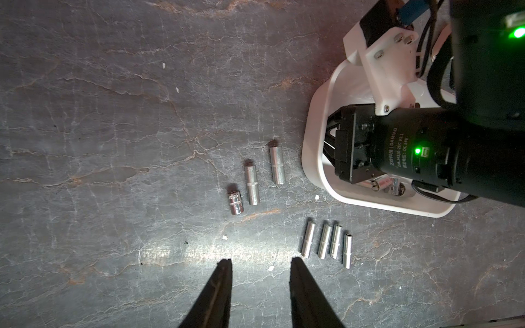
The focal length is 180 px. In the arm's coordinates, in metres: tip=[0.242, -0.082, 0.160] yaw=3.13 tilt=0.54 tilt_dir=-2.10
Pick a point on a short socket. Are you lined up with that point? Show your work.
Short socket: pixel (236, 202)
Spot straight below the gripper: (228, 203)
Error right in the image ~ 0.009 m
Error up in the image ~ 0.004 m
Image right, in the arm's axes = (cos(yaw), sin(yaw)) = (cos(3.13), sin(3.13)) = (-1.000, 0.012)
Image up, in the arm's axes = (-sin(yaw), cos(yaw)) = (-0.012, -1.000)
Move = error right * image right + error up * image up = 0.009 * (-1.000, 0.012) + 0.004 * (-0.012, -1.000) = (-0.009, -0.004) m
New position = tip + move = (0.242, -0.082) + (-0.009, -0.004) = (0.233, -0.086) m
Length of the move = sqrt((-0.009)**2 + (-0.004)**2) = 0.010 m
Lined up (within 0.02 m)? 0.010 < 0.02, so yes
